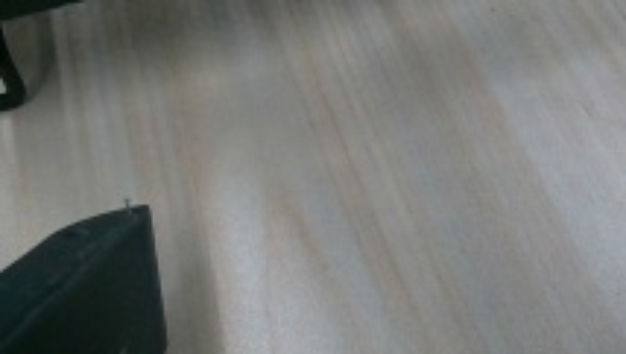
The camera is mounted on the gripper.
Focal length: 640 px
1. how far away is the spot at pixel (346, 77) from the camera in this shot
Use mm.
156 mm
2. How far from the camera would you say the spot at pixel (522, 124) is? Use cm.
14.2 cm
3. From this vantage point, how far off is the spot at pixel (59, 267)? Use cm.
7.8 cm
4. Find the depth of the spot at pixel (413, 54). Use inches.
6.1 in
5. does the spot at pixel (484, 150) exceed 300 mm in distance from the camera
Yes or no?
No
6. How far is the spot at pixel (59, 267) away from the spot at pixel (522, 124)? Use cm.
10.3 cm
